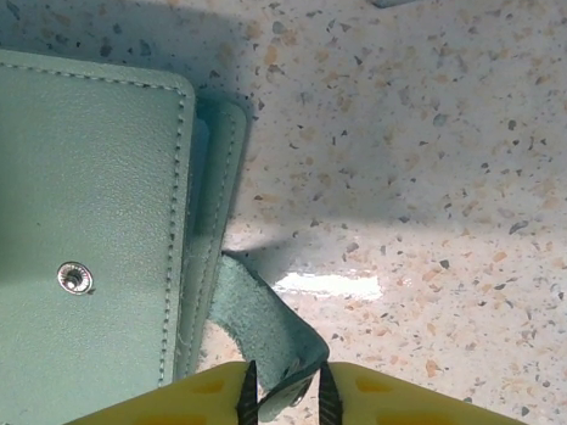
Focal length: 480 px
<question>What's the distance between the surface at column 450, row 330 and the surface at column 361, row 11? (Unit: mm)</question>
<answer>91 millimetres.</answer>
<question>Depth reading at the surface at column 246, row 396? (Unit: mm)</question>
<answer>79 millimetres.</answer>
<question>Which would the camera see as farther away: the surface at column 113, row 413 or the surface at column 228, row 98?</question>
<answer>The surface at column 228, row 98.</answer>
<question>Guess how far the surface at column 377, row 119 is from the lens. (Unit: mm)</question>
<answer>119 millimetres.</answer>
